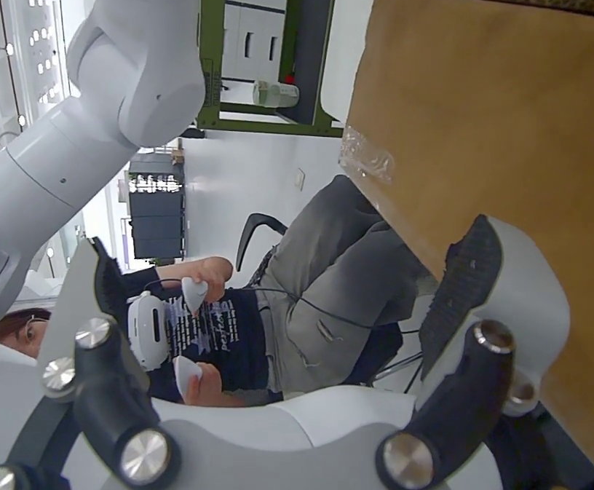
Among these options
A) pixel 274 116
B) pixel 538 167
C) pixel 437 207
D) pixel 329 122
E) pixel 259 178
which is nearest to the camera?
pixel 538 167

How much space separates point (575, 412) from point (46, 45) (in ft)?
25.830

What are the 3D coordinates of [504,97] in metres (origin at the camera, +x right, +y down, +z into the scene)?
(0.081, -0.057, 0.128)

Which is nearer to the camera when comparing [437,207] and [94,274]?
[94,274]

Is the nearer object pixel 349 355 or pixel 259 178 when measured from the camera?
pixel 349 355

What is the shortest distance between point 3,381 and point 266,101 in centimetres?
106.4

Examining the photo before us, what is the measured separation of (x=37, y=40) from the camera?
544.7 cm

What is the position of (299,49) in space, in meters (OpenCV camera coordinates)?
(0.004, -0.640, 1.082)

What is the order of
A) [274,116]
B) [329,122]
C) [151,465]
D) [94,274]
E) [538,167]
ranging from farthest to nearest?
[274,116]
[329,122]
[538,167]
[94,274]
[151,465]

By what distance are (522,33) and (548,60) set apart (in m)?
0.017

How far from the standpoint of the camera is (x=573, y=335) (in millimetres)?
113

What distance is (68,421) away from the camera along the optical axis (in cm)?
7.5

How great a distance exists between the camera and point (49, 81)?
578.4 cm

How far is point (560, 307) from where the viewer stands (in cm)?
7.7

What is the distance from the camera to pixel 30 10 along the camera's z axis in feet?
17.138

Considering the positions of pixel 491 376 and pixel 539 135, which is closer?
pixel 491 376

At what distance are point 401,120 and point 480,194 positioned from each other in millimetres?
68

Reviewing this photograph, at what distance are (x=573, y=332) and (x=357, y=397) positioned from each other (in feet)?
0.812

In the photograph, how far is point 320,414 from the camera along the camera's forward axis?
305 mm

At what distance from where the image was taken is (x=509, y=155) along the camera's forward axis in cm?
13.0

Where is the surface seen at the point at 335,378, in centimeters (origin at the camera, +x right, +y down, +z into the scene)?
(8.5, 30.8, 81.0)

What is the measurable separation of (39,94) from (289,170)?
6.112 m

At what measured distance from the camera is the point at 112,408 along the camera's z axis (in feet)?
0.220
